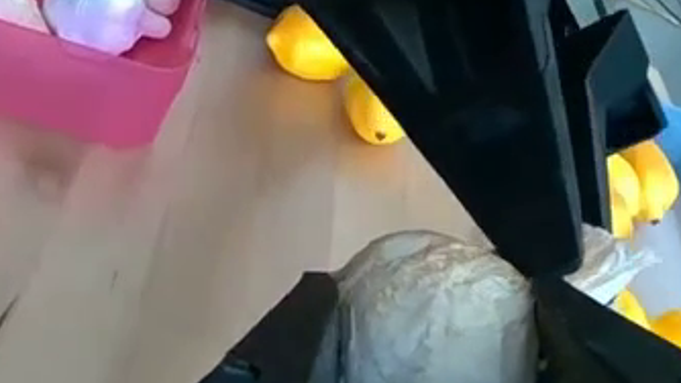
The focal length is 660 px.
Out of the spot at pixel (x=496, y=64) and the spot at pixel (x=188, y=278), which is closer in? the spot at pixel (x=496, y=64)
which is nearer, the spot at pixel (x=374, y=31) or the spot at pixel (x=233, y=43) the spot at pixel (x=374, y=31)
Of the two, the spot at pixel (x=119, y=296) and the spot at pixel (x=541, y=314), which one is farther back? the spot at pixel (x=119, y=296)
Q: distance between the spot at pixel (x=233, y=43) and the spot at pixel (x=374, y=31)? 339 millimetres
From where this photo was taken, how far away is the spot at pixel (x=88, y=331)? 295 millimetres
